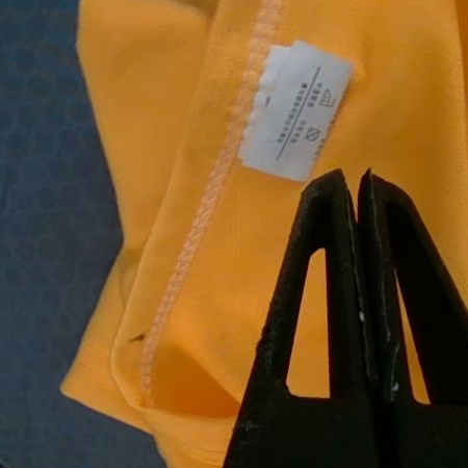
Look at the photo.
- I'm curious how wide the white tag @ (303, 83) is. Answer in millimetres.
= 18
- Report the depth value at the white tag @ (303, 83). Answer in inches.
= 5.9
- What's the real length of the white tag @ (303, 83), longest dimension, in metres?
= 0.030
